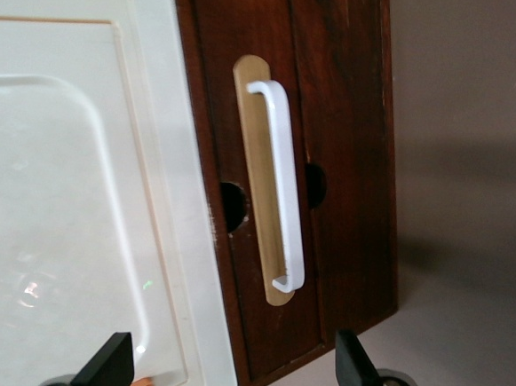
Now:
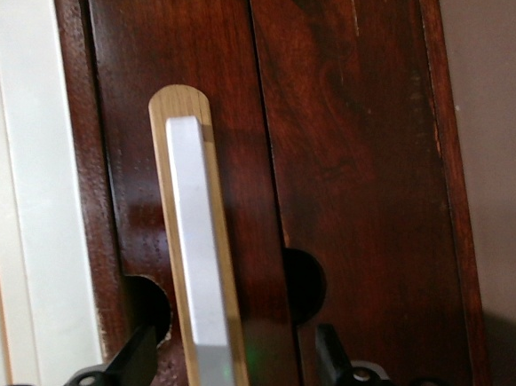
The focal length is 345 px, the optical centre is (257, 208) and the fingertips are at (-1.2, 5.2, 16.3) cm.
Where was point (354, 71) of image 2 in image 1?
[345, 51]
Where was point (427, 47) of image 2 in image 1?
[382, 37]
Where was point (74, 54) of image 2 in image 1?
[186, 27]
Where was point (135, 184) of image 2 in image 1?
[227, 123]
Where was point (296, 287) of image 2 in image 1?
[311, 186]
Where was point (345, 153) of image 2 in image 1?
[338, 105]
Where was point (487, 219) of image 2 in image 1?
[404, 147]
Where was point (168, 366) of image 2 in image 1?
[246, 236]
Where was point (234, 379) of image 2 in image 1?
[301, 238]
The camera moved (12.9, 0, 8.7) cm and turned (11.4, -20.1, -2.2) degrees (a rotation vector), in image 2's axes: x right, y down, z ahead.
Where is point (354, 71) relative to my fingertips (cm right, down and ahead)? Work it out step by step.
In image 1: (345, 51)
Lens distortion: small
Without the rotation = (345, 51) rotated by (-11.4, 20.1, 2.2) degrees = (486, 116)
Parallax in x = 486 − 354 = 132 px
Pixels from centre = 486 − 257 = 229 px
Depth = (focal length × move right − pixels from centre × move ahead) / parallax = (345 × 12.9 − 229 × 8.7) / 132 = (4450.5 − 1992.3) / 132 = 2458.2 / 132 = 18.6 cm
Right of the camera = (x − centre x) × depth / focal length = (354 − 257) × 18.6 / 345 = 5.2 cm
Down from the camera = (y − centre y) × depth / focal length = (71 − 208) × 18.6 / 345 = -7.4 cm
Offset = (right, down, depth) − fingertips = (5.2, -7.4, 18.6) − (-1.2, 5.2, 16.3) = (6.4, -12.6, 2.3) cm
Between the fingers? no
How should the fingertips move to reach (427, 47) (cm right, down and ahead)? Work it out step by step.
In image 1: (382, 37)
Lens distortion: small
Without the rotation = (382, 37) rotated by (-11.4, 20.1, 2.2) degrees = (534, 97)
Parallax in x = 534 − 427 = 107 px
Pixels from centre = 534 − 257 = 277 px
Depth = (focal length × move right − pixels from centre × move ahead) / parallax = (345 × 12.9 − 277 × 8.7) / 107 = (4450.5 − 2409.9) / 107 = 2040.6 / 107 = 19.1 cm
Right of the camera = (x − centre x) × depth / focal length = (427 − 257) × 19.1 / 345 = 9.4 cm
Down from the camera = (y − centre y) × depth / focal length = (47 − 208) × 19.1 / 345 = -8.9 cm
Offset = (right, down, depth) − fingertips = (9.4, -8.9, 19.1) − (-1.2, 5.2, 16.3) = (10.6, -14.1, 2.8) cm
Between the fingers? no
